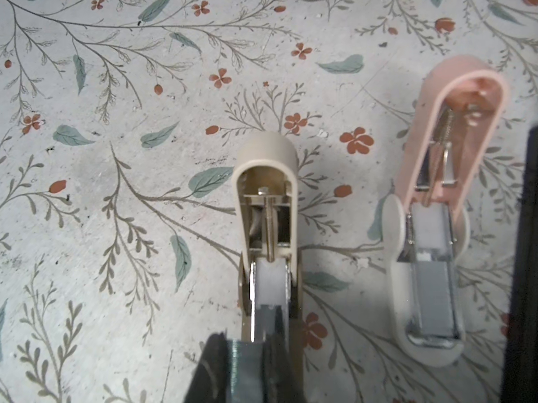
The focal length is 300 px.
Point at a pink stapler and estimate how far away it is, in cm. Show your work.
Position in the image: (464, 90)
Endpoints: (408, 354), (463, 55)
Size in the image = √((463 - 408)² + (354 - 55)²) = 304 px
Real size ≈ 11.0 cm
Depth = focal length × real size / size in the image = 300 × 11.0 / 304 = 10.9 cm
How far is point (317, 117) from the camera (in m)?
0.178
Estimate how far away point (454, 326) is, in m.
0.120
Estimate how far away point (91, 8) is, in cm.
24.0
